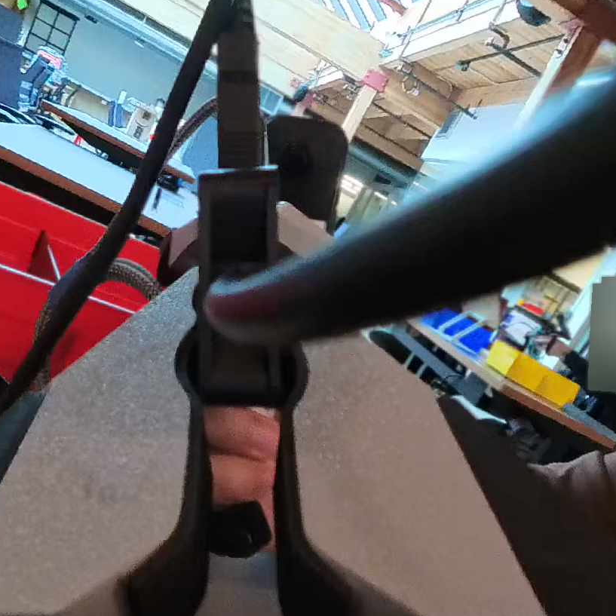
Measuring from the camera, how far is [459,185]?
0.050 m

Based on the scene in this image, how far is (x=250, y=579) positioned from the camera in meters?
0.333

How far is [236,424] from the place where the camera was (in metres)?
0.225

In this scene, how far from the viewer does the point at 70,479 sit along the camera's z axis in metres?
0.076

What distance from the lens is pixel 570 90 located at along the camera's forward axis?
4.572 meters

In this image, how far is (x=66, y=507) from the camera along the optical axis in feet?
0.237

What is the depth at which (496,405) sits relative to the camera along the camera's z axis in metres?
2.330
